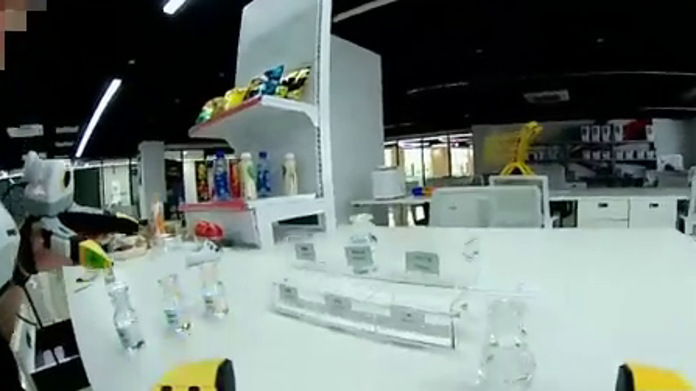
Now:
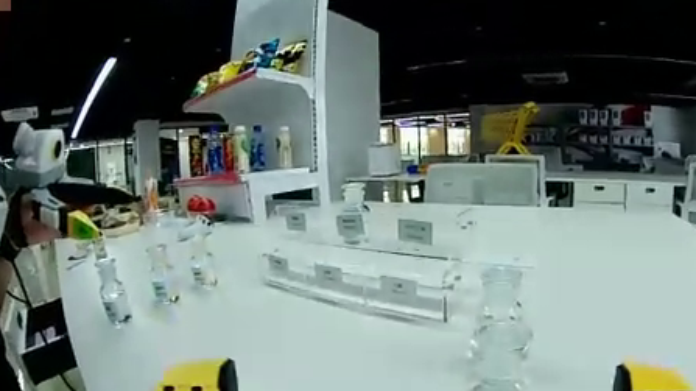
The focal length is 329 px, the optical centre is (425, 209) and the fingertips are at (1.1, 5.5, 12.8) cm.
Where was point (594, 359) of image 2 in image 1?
[597, 381]
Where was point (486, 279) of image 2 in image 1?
[492, 310]
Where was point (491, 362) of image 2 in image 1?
[497, 388]
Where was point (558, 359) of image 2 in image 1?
[562, 379]
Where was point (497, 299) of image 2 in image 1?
[503, 327]
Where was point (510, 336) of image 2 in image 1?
[515, 364]
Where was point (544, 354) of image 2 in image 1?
[549, 376]
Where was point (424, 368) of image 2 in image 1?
out of view
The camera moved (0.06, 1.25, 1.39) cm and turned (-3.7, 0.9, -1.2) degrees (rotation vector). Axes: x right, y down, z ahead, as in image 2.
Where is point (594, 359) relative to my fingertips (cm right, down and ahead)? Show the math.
In image 1: (597, 381)
Lens distortion: too large to triangulate
Depth ≈ 27.5 cm
Right of the camera ≈ 16.9 cm
Down from the camera ≈ 15.0 cm
From the fingertips = (right, down, depth) - fingertips = (16.9, 15.0, 27.5) - (1.1, 5.5, 12.8) = (15.8, 9.5, 14.7) cm
Is that point where the fingertips would close? no
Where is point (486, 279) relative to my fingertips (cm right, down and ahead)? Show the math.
In image 1: (492, 310)
Lens distortion: small
With the camera's turn undone = (492, 310) rotated by (3.7, -0.9, 1.2) degrees = (484, 288)
Shift in y = 288 - 279 = 9 px, too small to triangulate
Depth ≈ 28.7 cm
Right of the camera ≈ 5.4 cm
Down from the camera ≈ 6.3 cm
From the fingertips = (right, down, depth) - fingertips = (5.4, 6.3, 28.7) - (1.1, 5.5, 12.8) = (4.3, 0.8, 15.9) cm
Is that point where the fingertips would close? no
